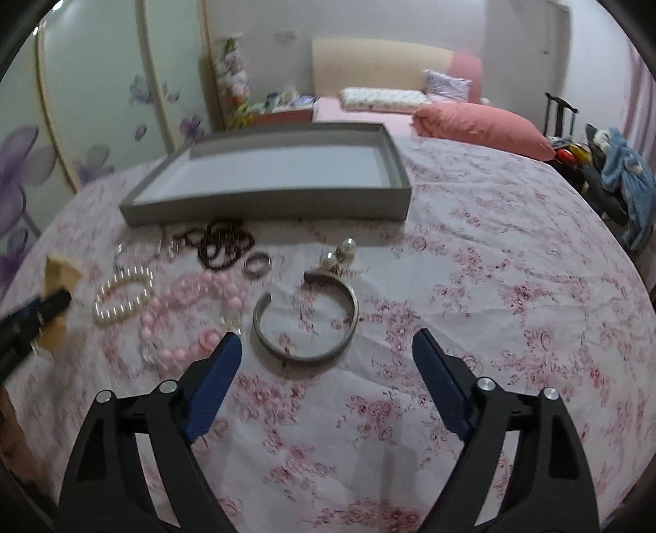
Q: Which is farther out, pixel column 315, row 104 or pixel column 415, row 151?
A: pixel column 315, row 104
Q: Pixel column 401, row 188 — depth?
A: 19.8 cm
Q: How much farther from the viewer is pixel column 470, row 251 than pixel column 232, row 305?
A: 2.9 cm
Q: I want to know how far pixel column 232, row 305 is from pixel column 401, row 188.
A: 15.9 cm
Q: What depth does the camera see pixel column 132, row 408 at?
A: 5.6 cm
